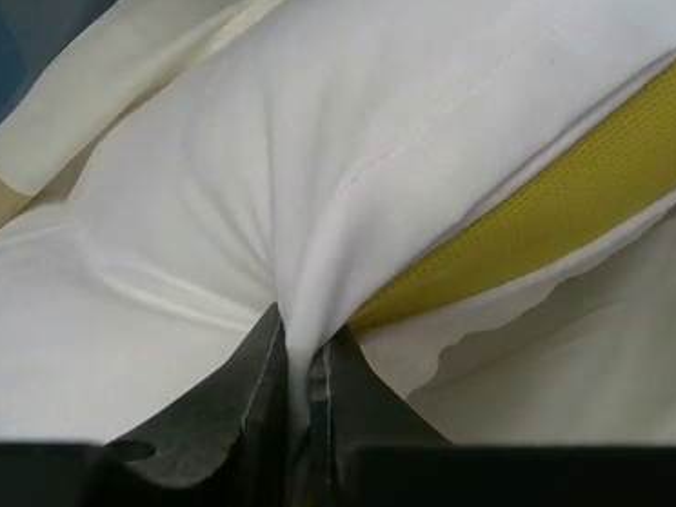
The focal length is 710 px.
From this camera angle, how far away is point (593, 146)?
0.443 ft

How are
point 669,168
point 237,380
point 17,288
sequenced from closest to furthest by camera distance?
1. point 237,380
2. point 669,168
3. point 17,288

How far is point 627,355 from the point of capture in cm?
25.1

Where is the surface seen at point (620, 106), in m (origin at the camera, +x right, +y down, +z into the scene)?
(0.054, -0.028, 0.134)

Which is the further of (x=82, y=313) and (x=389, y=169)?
(x=82, y=313)

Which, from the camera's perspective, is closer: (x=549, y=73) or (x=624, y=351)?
(x=549, y=73)

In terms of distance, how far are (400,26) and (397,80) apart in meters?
0.014

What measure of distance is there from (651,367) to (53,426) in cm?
19.5

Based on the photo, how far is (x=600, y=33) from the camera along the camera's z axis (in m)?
0.130

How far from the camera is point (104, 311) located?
184 mm

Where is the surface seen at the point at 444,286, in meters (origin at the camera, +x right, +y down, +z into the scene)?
(0.020, 0.006, 0.136)

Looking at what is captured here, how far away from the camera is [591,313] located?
25.3 centimetres

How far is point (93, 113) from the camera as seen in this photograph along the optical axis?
0.256 meters

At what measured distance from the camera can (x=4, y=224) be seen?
25.9cm

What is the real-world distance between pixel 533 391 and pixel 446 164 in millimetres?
147

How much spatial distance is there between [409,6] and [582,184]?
51mm

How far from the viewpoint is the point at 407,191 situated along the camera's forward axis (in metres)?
0.129

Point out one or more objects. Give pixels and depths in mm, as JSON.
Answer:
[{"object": "pillow", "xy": [482, 31], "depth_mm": 134}]
